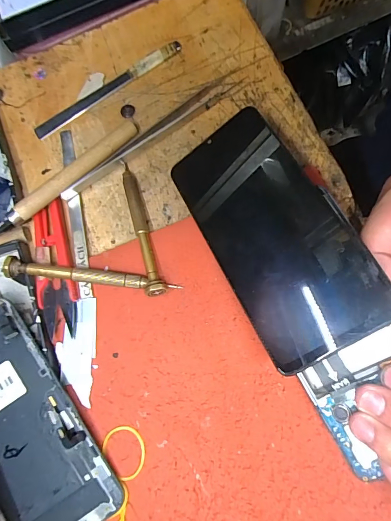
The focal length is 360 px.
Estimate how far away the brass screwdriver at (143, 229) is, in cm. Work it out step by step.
Edges: (127, 165), (155, 296)
True size parallel to the image plane ~ 9.0 cm
Size in pixels = sqrt((155 - 127)**2 + (296 - 165)**2) = 134 px
Depth = focal length * true size / size in pixels = 360 * 9.0 / 134 = 24.2 cm
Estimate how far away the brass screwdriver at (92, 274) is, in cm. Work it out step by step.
Edges: (3, 262), (182, 288)
True size parallel to the image plane ~ 11.6 cm
Size in pixels = sqrt((182 - 3)**2 + (288 - 262)**2) = 181 px
Depth = focal length * true size / size in pixels = 360 * 11.6 / 181 = 23.1 cm
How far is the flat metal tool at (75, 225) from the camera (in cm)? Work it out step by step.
Edges: (65, 130), (85, 299)
True size parallel to the image plane ~ 11.9 cm
Size in pixels = sqrt((85 - 65)**2 + (299 - 130)**2) = 170 px
Depth = focal length * true size / size in pixels = 360 * 11.9 / 170 = 25.2 cm
